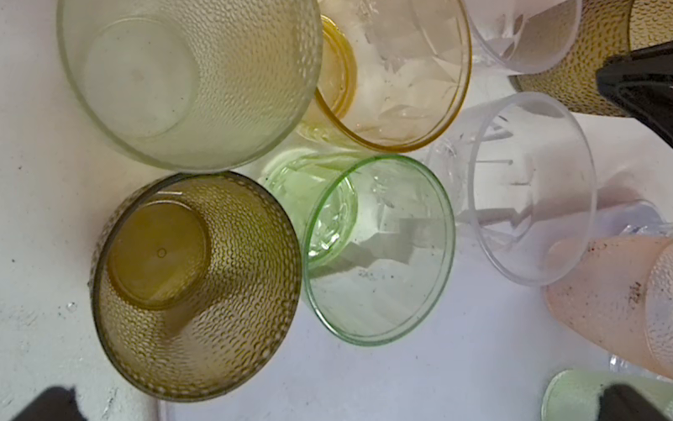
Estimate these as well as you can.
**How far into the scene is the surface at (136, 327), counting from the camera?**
9.5 inches

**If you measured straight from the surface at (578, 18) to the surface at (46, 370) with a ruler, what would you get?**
11.3 inches

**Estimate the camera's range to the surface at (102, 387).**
10.3 inches

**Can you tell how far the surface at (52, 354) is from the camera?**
9.9 inches

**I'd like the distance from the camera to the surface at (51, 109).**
9.5 inches

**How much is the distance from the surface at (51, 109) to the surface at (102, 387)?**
4.6 inches

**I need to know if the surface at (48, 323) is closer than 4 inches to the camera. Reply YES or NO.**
NO

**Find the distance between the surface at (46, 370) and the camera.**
9.9 inches

